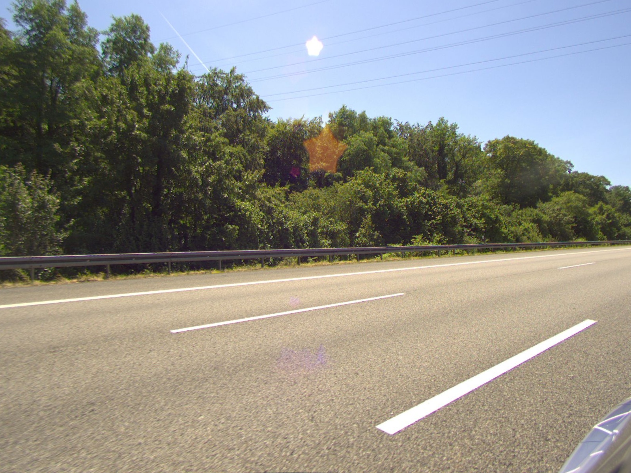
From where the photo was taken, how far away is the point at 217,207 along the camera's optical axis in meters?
18.8

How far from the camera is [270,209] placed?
21437 mm

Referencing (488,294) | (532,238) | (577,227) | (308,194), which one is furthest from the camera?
(577,227)

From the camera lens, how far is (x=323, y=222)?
78.5 feet

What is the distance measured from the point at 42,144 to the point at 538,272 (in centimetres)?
3321

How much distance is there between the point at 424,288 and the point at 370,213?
16362 mm

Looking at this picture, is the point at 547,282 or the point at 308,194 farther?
the point at 308,194

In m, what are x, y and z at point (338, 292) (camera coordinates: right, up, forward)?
(0.53, -1.28, 9.43)

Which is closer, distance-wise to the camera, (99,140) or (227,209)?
(99,140)

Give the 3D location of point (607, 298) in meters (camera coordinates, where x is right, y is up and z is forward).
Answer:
(6.50, -1.34, 9.16)

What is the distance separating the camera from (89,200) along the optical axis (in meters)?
15.2

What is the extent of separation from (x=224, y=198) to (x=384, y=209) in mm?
13021

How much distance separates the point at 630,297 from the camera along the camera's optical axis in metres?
9.50

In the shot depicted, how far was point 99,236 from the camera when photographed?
48.1 ft

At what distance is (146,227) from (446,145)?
71.8m

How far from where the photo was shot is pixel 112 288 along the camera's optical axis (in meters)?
9.43

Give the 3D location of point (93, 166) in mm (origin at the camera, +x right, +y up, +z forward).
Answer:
(-9369, 2831, 15940)

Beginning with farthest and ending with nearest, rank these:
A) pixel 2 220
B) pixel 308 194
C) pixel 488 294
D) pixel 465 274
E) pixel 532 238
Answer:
pixel 532 238 → pixel 308 194 → pixel 2 220 → pixel 465 274 → pixel 488 294

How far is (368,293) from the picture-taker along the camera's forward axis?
9253mm

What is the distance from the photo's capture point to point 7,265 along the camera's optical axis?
9938 millimetres

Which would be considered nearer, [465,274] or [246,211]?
[465,274]

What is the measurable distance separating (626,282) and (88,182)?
62.5 feet

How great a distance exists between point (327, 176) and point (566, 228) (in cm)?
3162
